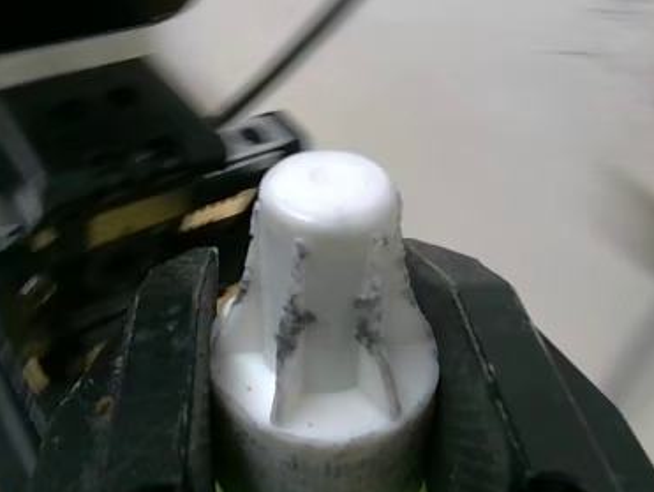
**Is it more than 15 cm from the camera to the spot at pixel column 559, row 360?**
nope

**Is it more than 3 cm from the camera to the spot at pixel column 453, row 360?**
yep

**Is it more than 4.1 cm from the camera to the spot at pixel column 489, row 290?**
yep

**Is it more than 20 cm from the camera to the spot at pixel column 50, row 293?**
nope

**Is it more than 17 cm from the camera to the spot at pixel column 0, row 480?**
nope

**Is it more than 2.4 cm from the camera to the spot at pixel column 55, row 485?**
yep

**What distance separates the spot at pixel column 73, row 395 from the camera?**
6.7 cm

